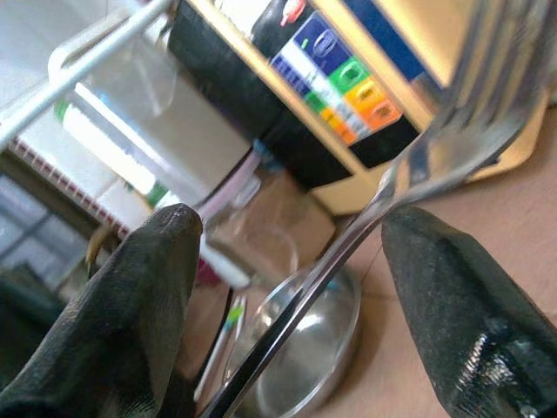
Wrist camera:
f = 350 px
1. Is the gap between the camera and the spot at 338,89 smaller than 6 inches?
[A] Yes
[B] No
[B] No
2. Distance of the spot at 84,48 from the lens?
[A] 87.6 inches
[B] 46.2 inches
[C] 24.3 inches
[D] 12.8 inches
[D] 12.8 inches
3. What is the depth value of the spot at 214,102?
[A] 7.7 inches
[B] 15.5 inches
[B] 15.5 inches
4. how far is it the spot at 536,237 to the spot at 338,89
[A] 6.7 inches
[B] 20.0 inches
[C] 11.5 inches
[A] 6.7 inches
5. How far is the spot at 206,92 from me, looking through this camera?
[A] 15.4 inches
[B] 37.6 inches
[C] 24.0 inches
[A] 15.4 inches
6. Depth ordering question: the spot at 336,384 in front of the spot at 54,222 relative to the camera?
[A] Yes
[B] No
[A] Yes
